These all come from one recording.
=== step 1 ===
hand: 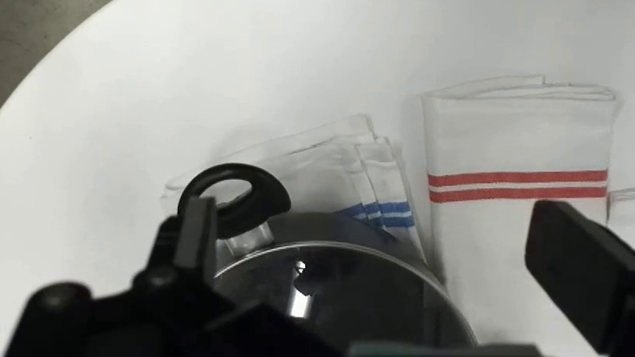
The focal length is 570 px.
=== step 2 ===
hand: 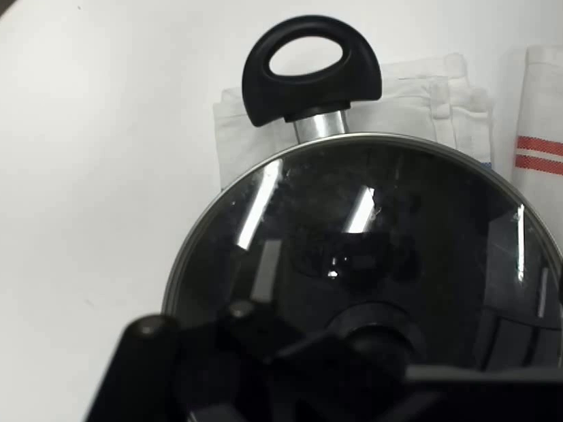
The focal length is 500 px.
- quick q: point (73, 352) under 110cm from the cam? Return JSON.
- {"value": true}
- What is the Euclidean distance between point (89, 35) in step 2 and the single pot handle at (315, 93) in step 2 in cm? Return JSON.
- {"value_cm": 22.7}
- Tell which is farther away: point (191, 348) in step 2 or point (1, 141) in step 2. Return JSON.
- {"value": "point (1, 141) in step 2"}
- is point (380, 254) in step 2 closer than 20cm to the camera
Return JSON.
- {"value": false}
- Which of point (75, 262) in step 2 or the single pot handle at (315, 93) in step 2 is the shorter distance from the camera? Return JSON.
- {"value": "single pot handle at (315, 93) in step 2"}
